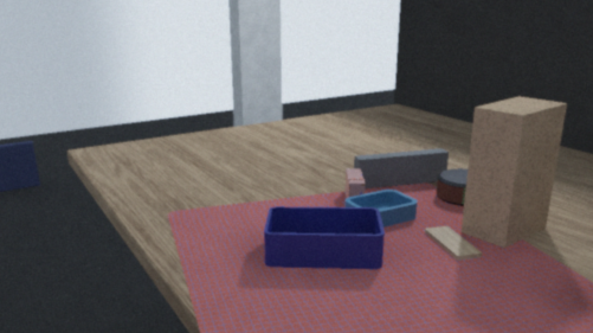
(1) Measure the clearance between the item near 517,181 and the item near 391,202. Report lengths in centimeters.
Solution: 7.0 centimetres
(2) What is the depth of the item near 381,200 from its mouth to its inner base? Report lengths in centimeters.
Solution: 1.9 centimetres
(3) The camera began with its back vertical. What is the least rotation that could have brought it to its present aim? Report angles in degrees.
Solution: 17 degrees
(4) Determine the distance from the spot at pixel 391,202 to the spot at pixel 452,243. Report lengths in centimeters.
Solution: 15.3 centimetres
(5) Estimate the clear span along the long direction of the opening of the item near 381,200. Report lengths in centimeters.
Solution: 7.8 centimetres
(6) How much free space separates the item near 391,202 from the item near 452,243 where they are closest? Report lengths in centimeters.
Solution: 4.1 centimetres
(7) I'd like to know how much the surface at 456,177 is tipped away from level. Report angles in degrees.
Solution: 1 degree
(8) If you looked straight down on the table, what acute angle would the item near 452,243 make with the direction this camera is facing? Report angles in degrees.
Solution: 15 degrees
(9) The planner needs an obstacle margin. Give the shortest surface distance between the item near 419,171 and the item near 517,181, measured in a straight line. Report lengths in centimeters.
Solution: 15.6 centimetres
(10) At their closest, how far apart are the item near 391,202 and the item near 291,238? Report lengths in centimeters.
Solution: 2.9 centimetres
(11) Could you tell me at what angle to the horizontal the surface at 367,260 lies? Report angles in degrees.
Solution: 90 degrees
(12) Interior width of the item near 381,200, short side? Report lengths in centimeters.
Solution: 5.4 centimetres
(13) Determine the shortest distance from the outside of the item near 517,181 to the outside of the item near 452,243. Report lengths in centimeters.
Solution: 1.3 centimetres
